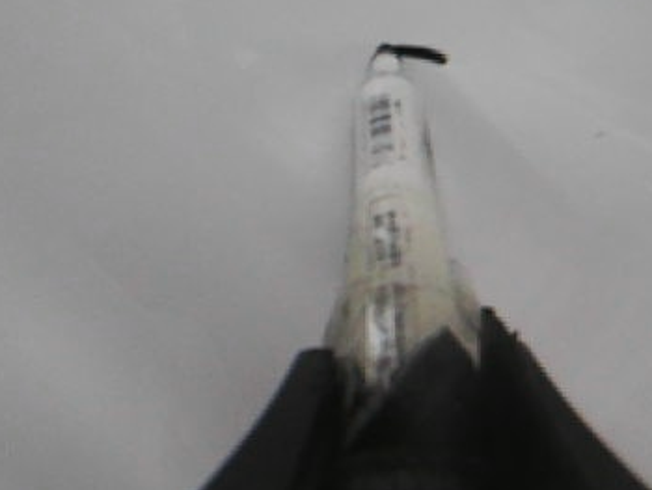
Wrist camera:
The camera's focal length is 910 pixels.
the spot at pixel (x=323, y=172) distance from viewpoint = 220 millimetres
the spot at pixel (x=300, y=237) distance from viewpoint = 224 millimetres
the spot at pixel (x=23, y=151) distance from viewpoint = 259 millimetres
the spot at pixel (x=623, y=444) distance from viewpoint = 184 millimetres
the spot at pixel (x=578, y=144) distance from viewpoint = 195 millimetres
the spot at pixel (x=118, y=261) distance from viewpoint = 245 millimetres
